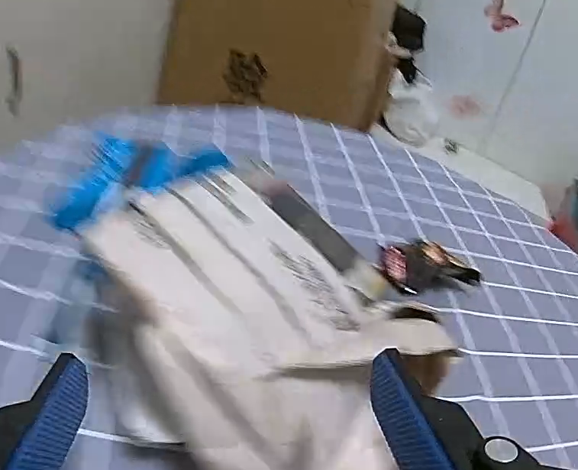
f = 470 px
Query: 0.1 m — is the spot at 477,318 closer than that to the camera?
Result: no
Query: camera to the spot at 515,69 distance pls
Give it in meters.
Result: 1.404 m
